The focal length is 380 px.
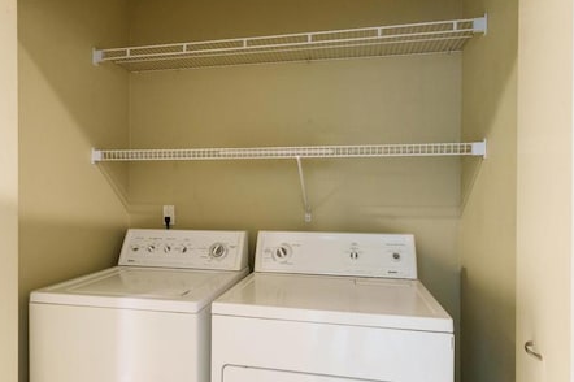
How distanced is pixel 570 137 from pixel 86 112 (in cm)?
196

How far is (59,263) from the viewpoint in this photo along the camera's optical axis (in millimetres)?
1684

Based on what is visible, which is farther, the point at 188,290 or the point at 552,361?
the point at 188,290

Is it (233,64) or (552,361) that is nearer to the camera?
(552,361)

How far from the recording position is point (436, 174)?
201 cm

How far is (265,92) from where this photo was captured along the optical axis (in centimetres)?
216

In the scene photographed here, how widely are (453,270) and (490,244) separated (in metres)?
0.52

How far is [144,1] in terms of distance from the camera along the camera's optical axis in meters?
2.33

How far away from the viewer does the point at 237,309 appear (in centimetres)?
129

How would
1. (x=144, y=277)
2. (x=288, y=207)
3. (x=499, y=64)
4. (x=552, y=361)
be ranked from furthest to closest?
(x=288, y=207)
(x=144, y=277)
(x=499, y=64)
(x=552, y=361)

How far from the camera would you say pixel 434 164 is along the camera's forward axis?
2.01m

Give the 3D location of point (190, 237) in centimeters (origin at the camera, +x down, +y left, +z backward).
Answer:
(25, 52, -200)

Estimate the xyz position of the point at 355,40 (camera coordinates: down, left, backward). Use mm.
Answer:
(-701, -318, -1803)

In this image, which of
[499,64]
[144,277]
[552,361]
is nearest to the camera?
[552,361]

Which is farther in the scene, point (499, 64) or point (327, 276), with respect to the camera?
point (327, 276)

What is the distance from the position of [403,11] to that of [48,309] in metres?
2.17

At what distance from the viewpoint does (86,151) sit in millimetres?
1894

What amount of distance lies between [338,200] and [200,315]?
1.03m

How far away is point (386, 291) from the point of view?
1.54 m

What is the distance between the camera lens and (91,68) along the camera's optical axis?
6.38 ft

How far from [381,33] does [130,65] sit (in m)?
1.42

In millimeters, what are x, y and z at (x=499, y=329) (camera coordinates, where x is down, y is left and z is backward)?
(517, -788, -1413)

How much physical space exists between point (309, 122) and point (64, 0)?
1318 mm
